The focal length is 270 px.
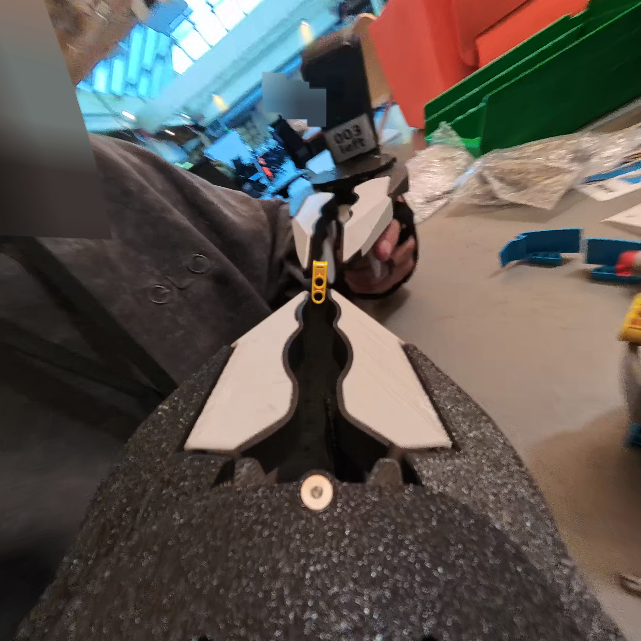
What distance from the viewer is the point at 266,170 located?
4.371 m

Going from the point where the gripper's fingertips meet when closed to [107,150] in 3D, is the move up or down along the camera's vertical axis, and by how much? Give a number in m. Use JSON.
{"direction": "up", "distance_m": 0.156}

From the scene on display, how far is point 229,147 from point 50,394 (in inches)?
230.30

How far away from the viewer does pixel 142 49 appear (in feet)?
14.075

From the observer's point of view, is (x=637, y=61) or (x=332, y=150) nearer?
(x=332, y=150)

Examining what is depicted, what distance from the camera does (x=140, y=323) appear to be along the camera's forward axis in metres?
0.242

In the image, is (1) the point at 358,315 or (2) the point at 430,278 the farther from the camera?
(2) the point at 430,278

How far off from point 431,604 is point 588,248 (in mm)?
271

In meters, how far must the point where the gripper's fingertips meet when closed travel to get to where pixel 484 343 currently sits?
0.150

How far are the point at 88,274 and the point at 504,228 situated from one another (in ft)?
1.357

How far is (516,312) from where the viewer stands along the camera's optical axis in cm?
22.0

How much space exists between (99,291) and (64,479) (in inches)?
5.44

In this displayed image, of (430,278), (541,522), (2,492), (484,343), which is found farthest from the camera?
(430,278)

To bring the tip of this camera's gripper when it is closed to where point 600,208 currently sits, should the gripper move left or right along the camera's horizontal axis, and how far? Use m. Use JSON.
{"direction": "right", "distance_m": 0.266}

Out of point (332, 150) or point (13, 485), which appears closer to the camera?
point (13, 485)

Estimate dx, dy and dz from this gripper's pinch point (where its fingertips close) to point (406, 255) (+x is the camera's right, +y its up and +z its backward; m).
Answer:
(0.083, 0.047, -0.104)

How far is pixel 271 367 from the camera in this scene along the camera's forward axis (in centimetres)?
8.6

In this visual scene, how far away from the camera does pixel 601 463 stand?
5.34 inches

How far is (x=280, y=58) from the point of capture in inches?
190.46

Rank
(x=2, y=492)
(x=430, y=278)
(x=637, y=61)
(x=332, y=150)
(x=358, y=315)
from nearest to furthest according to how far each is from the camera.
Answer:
(x=358, y=315) → (x=2, y=492) → (x=332, y=150) → (x=430, y=278) → (x=637, y=61)

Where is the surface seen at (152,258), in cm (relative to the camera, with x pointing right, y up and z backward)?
(-17.7, 6.6, -28.3)

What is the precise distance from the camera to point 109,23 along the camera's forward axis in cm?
354.6

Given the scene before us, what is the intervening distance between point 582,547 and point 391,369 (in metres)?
0.132

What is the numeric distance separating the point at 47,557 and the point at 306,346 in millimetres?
221

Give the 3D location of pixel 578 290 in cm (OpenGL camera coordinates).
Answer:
(19.8, 2.3, -20.7)

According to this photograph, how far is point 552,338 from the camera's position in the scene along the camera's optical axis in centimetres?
19.2

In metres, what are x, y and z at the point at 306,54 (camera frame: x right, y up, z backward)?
(-0.010, 0.189, -0.191)
